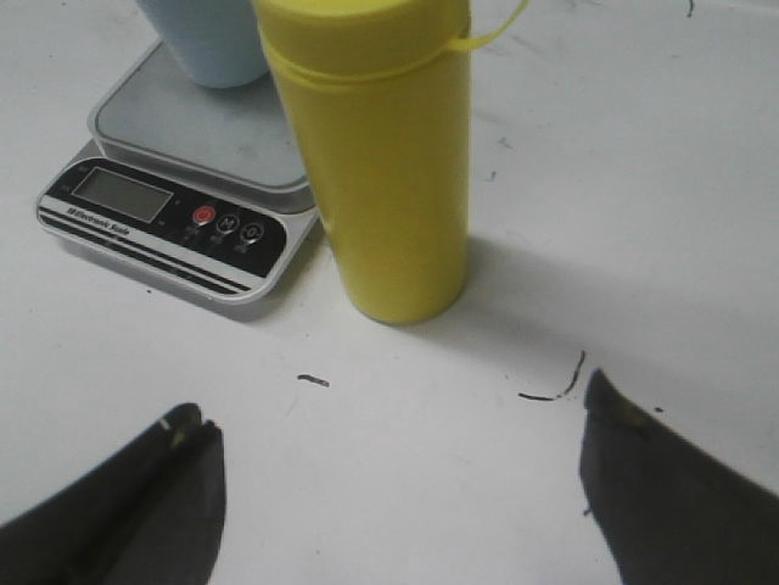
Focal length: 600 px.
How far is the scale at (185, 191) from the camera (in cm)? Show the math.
Actual size ≈ 12.2 cm
Edge pixels: (137, 274), (254, 82)
Size in the image = √((254 - 137)² + (274 - 82)²) = 225 px
Depth = focal length · actual size / size in the image = 600 · 12.2 / 225 = 32.5 cm
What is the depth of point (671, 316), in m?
0.28
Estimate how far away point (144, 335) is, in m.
0.30
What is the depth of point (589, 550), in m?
0.23
